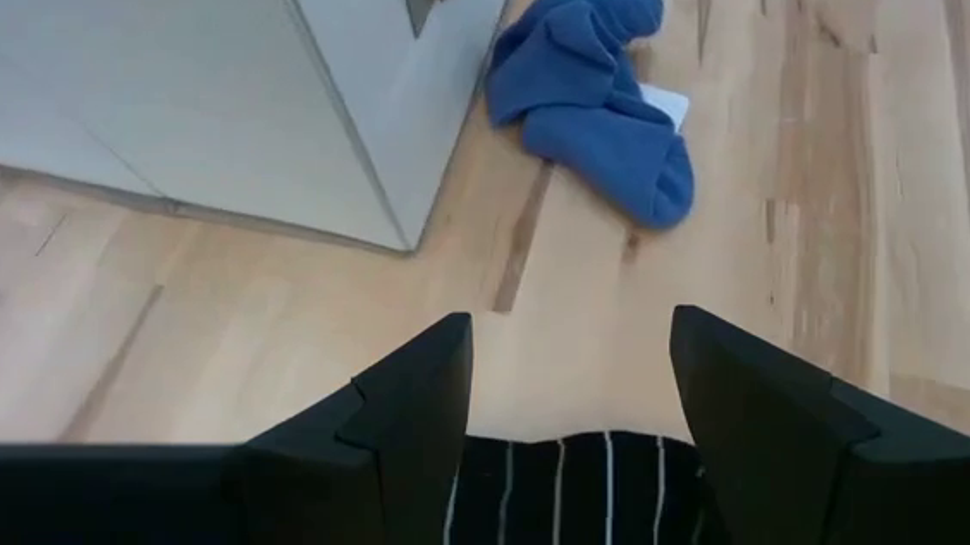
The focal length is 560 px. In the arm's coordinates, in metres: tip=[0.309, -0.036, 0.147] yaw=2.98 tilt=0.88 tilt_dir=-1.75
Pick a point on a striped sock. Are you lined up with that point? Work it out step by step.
Striped sock: at (573, 477)
Where the gripper would land if lowered straight down: (546, 462)
Gap right in the image ≈ 0.011 m
Gap up in the image ≈ -0.005 m
Image right, in the arm's axes = (cos(yaw), sin(yaw)) = (cos(2.98), sin(2.98)) = (-0.987, 0.161)
Image up, in the arm's axes = (-sin(yaw), cos(yaw)) = (-0.161, -0.987)
Move = gap right · image right + gap up · image up = 0.011 · (-0.987, 0.161) + (-0.005) · (-0.161, -0.987) = (-0.010, 0.007) m
Goal = tip + move = (0.309, -0.036) + (-0.010, 0.007) = (0.299, -0.029) m
Length of the move = √((-0.010)² + 0.007²) = 0.012 m
Lined up (within 0.02 m)? 0.012 < 0.02, so yes
